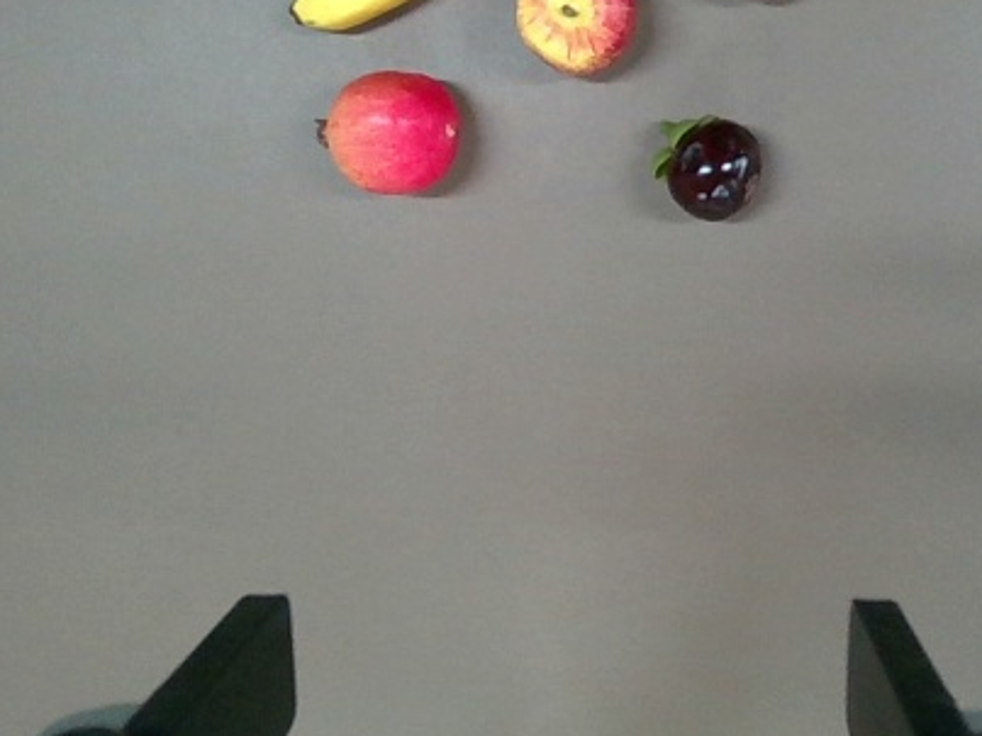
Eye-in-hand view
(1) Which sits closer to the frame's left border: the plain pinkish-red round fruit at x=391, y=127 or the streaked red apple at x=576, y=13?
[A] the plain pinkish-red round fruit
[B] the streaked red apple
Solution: A
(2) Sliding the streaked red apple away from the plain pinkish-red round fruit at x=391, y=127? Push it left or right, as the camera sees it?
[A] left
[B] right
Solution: B
